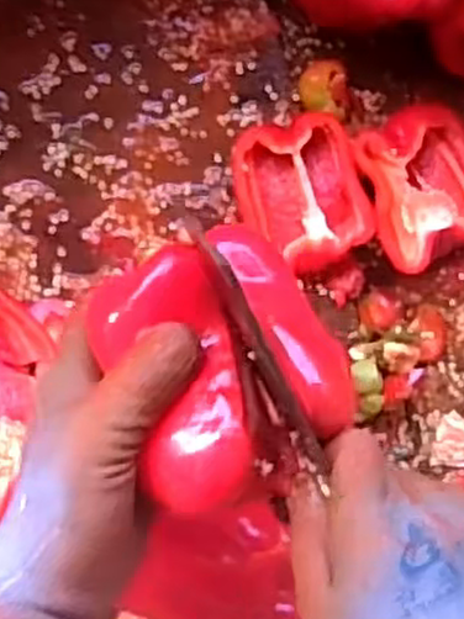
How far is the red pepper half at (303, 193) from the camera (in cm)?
53.3
